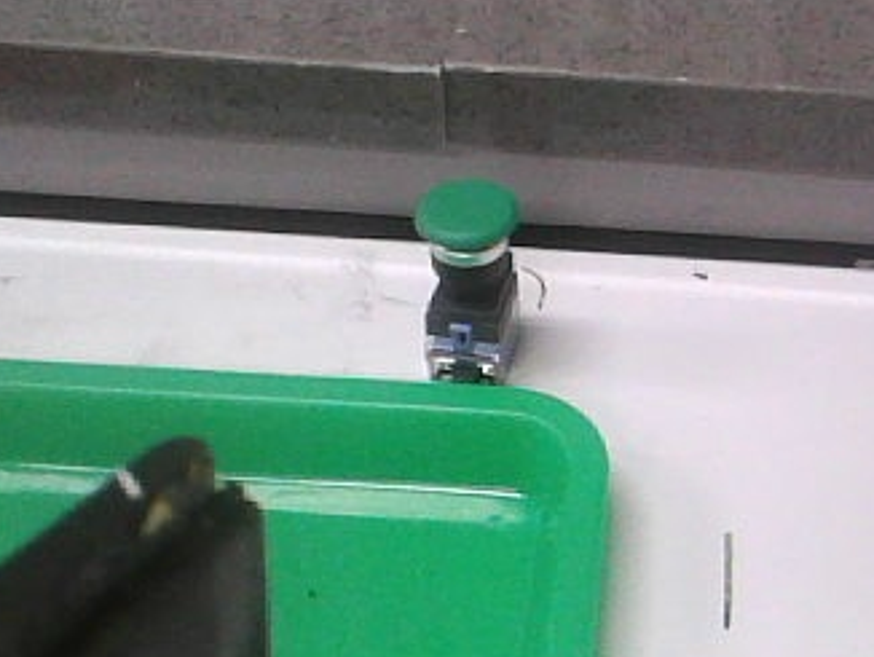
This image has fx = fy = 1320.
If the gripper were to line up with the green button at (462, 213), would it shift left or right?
left
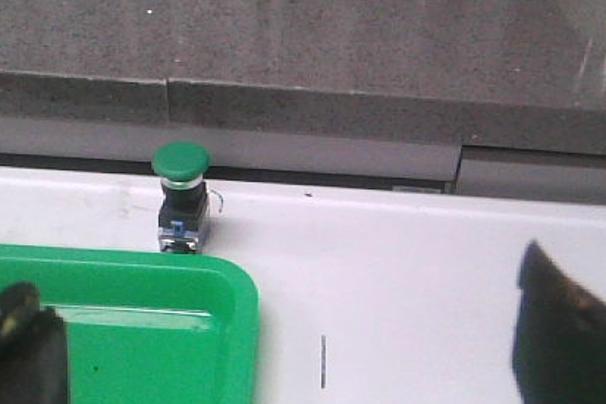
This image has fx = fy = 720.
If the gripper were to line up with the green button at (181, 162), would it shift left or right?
left
